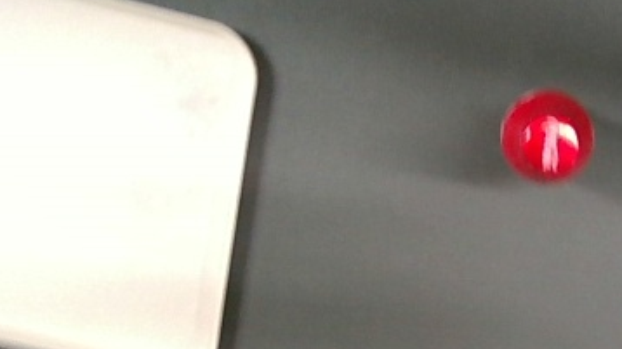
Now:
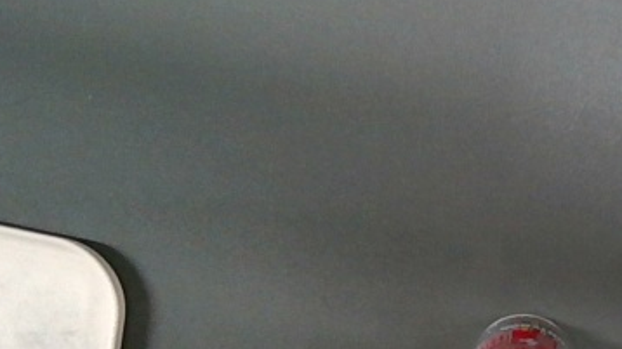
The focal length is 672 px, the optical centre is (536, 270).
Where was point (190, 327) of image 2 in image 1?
[303, 97]
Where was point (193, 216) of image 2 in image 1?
[308, 13]
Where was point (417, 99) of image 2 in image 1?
out of view
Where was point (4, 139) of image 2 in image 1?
out of view
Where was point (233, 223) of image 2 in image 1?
[338, 19]
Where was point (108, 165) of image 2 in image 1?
out of view
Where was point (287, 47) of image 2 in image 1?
out of view
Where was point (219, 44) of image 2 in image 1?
out of view
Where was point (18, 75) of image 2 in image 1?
out of view
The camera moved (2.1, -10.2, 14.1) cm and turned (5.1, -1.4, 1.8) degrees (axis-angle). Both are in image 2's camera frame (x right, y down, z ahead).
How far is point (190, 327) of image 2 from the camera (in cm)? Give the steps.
Match in image 1: (303, 97)
Lens distortion: small
With the camera's turn undone = (303, 97) rotated by (-5.1, 1.4, -1.8) degrees = (321, 168)
Shift in y = 168 − 327 = -159 px
Pixels from centre = 168 − 270 = -102 px
Depth = (focal length × move down − pixels from centre × move ahead) ÷ shift = (672 × (-10.2) − (-102) × 14.1) ÷ (-159) = (-6854.4 − (-1438.2)) ÷ (-159) = -5416.2 ÷ (-159) = 34.1 cm
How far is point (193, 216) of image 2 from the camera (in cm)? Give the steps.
Match in image 1: (308, 13)
Lens distortion: small
With the camera's turn undone = (308, 13) rotated by (-5.1, 1.4, -1.8) degrees = (326, 88)
Shift in x = 326 − 193 = 133 px
Pixels from centre = 326 − 536 = -210 px
Depth = (focal length × move right − pixels from centre × move ahead) ÷ shift = (672 × 2.1 − (-210) × 14.1) ÷ 133 = (1411.2 − (-2961)) ÷ 133 = 4372.2 ÷ 133 = 32.9 cm
